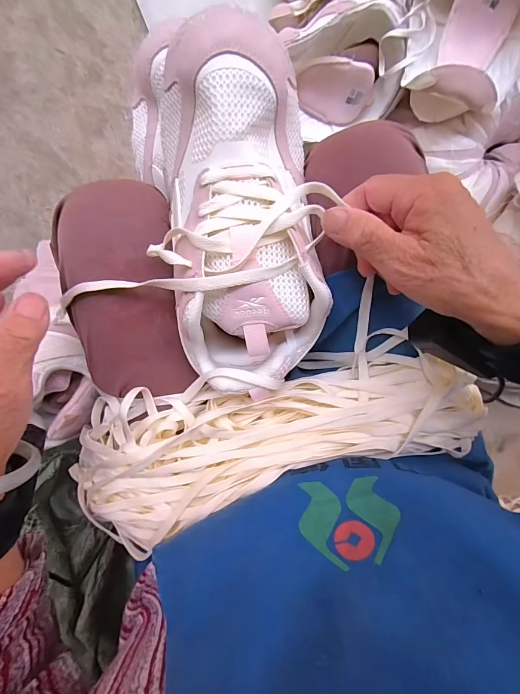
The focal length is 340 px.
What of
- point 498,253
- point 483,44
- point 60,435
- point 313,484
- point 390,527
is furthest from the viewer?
point 483,44

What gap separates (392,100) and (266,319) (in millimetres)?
524

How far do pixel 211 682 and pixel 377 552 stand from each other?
0.111 metres

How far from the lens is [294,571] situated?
199mm

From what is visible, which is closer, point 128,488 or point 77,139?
point 128,488

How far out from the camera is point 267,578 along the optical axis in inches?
7.66

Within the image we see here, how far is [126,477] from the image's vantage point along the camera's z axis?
10.64 inches

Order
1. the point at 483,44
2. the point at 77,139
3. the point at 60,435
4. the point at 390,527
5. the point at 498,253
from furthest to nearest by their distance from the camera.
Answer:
the point at 77,139
the point at 483,44
the point at 60,435
the point at 390,527
the point at 498,253

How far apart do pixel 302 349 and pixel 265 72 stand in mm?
187

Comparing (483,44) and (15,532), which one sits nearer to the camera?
(15,532)

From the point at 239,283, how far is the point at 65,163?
2.161 feet

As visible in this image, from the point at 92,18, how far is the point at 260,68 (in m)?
0.719

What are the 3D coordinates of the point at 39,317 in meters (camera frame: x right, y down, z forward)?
(-0.126, -0.017, 0.193)

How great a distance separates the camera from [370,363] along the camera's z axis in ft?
0.969

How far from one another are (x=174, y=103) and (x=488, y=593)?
0.342 m

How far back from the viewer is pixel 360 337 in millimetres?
283

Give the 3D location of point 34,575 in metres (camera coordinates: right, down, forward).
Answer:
(-0.160, 0.163, 0.241)

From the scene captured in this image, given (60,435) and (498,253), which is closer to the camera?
(498,253)

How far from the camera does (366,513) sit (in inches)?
9.01

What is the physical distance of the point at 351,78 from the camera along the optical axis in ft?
1.713

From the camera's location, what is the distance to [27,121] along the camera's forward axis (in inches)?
25.65

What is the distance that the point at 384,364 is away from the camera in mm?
295

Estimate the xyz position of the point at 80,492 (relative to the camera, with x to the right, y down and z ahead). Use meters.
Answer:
(-0.151, 0.122, 0.284)
